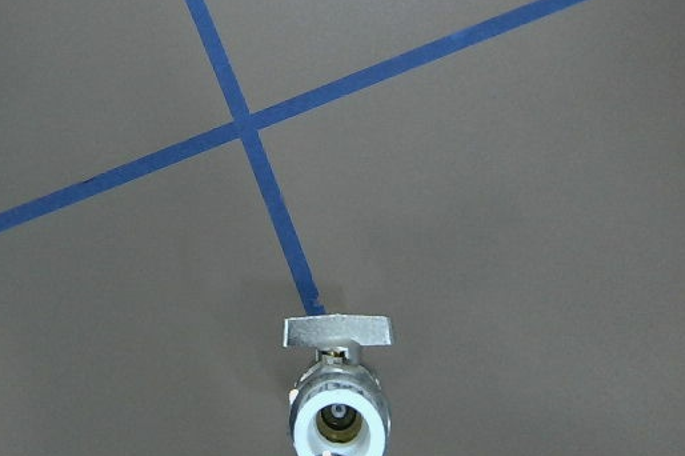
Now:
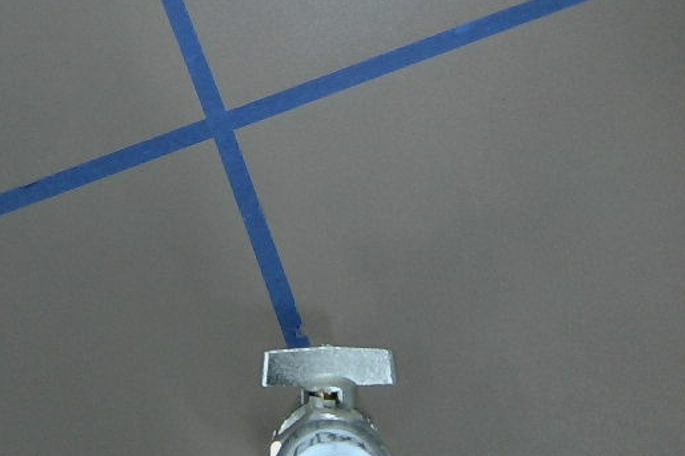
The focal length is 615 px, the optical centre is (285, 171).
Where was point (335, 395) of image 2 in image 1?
[342, 353]
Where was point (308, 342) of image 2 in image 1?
[324, 310]
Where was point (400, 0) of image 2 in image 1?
[403, 9]
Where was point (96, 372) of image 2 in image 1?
[148, 336]
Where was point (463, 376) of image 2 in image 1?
[456, 339]
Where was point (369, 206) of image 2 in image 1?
[376, 194]
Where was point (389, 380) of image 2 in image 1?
[388, 342]
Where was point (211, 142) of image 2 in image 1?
[238, 141]
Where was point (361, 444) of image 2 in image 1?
[360, 391]
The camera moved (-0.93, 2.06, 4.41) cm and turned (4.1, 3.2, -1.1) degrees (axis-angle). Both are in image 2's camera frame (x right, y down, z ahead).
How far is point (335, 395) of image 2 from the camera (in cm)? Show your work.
Same point in image 1: (342, 353)
Lens distortion: small
With the camera's turn undone = (342, 353) rotated by (-4.1, -3.2, 1.1) degrees = (304, 402)
Shift in x = 304 - 335 = -31 px
Pixels from centre = 304 - 285 = 19 px
Depth = (focal length × move right - pixels from centre × move ahead) / shift = (615 × (-0.93) - 19 × 4.41) / (-31) = (-571.95 - 83.79) / (-31) = -655.74 / (-31) = 21.2 cm
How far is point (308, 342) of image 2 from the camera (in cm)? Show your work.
Same point in image 1: (324, 310)
Lens distortion: small
With the camera's turn undone = (324, 310) rotated by (-4.1, -3.2, 1.1) degrees = (287, 357)
Shift in x = 287 - 308 = -21 px
Pixels from centre = 287 - 285 = 2 px
Depth = (focal length × move right - pixels from centre × move ahead) / shift = (615 × (-0.93) - 2 × 4.41) / (-21) = (-571.95 - 8.82) / (-21) = -580.77 / (-21) = 27.7 cm
